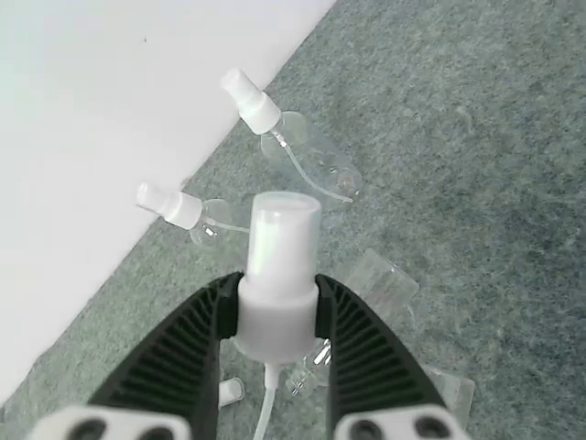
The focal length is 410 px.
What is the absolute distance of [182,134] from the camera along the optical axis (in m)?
0.428

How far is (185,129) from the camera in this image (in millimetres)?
427

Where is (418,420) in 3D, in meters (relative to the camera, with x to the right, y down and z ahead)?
(0.024, 0.036, 0.075)

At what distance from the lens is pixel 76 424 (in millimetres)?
71

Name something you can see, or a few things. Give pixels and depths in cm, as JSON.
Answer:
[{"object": "white wall", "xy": [83, 120], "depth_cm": 38.0}]

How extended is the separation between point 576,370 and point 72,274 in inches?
18.12

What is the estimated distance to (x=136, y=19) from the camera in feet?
1.173

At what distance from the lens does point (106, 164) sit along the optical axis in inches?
16.05

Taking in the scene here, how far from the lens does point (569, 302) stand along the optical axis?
0.205 meters

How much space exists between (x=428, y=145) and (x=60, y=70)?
1.001 feet

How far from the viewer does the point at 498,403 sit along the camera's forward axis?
20.7cm

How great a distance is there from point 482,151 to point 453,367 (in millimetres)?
131

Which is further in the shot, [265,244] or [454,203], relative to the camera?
[454,203]

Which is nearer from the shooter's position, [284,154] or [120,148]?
[284,154]

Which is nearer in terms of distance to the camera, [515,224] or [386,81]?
[515,224]

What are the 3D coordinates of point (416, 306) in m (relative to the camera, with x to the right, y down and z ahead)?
(0.077, 0.053, 0.251)

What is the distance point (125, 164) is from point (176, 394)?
14.58 inches

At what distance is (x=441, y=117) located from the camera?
288 millimetres
